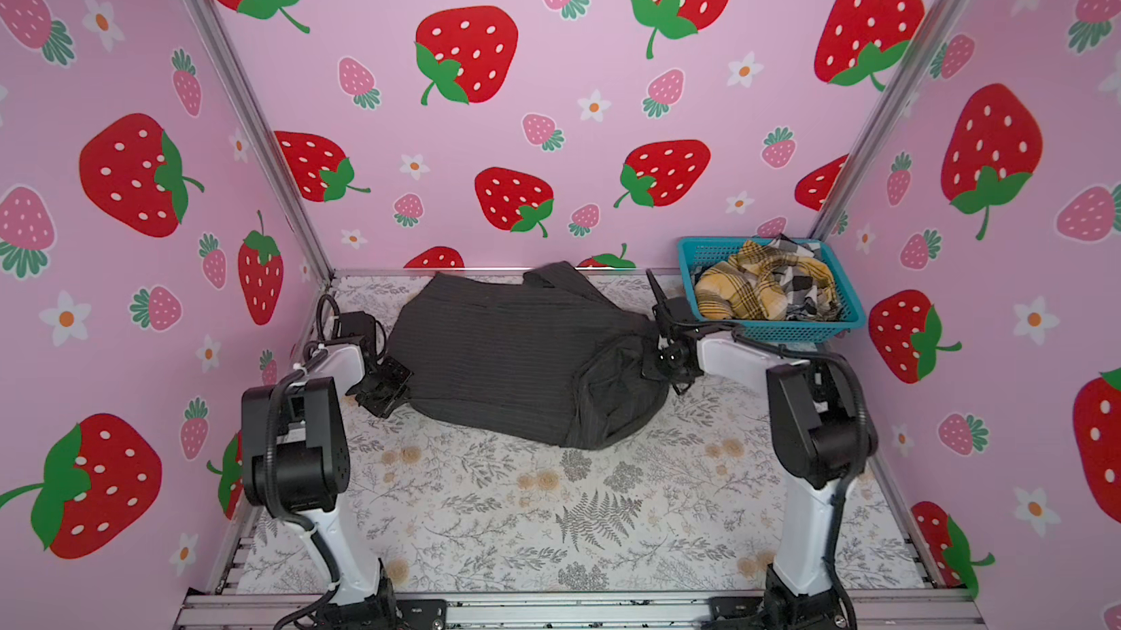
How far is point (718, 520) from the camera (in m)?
0.856
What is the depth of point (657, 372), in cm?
94.6
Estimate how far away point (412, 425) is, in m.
0.970
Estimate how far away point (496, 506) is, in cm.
87.5
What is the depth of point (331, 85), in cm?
91.7
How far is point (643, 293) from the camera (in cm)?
119.5
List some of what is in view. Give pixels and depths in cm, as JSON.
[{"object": "yellow plaid shirt", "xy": [748, 285], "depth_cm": 107.1}]
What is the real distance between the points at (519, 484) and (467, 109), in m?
0.710
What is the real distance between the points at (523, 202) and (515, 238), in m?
0.104
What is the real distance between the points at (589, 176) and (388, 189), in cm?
44.3
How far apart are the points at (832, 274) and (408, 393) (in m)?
0.929
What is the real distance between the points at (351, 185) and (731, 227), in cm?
86.9
